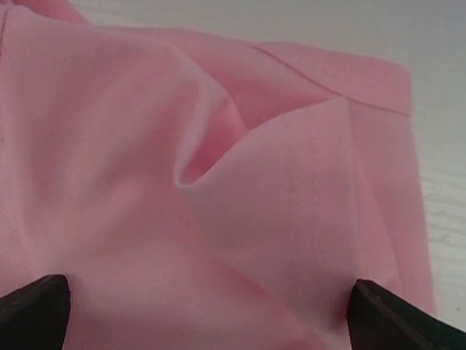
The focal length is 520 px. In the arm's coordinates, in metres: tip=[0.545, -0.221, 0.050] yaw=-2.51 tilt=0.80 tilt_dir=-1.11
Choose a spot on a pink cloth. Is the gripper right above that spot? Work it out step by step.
Pink cloth: pixel (212, 182)
Going straight down, the gripper lands at: (207, 289)
Offset right in the picture: about 0.000 m
Offset up in the picture: about 0.031 m
Picture right, in the arm's axes = (cos(yaw), sin(yaw)) = (cos(-2.51), sin(-2.51)) = (-0.807, -0.590)
Picture up, in the arm's axes = (-sin(yaw), cos(yaw)) = (0.590, -0.807)
Move = offset right * picture right + offset up * picture up = 0.000 * (-0.807, -0.590) + 0.031 * (0.590, -0.807) = (0.018, -0.025) m
New position = tip + move = (0.545, -0.221) + (0.018, -0.025) = (0.563, -0.246) m
Length of the move = sqrt(0.018^2 + (-0.025)^2) = 0.031 m
Lined up (within 0.02 m)? 0.031 >= 0.02, so no
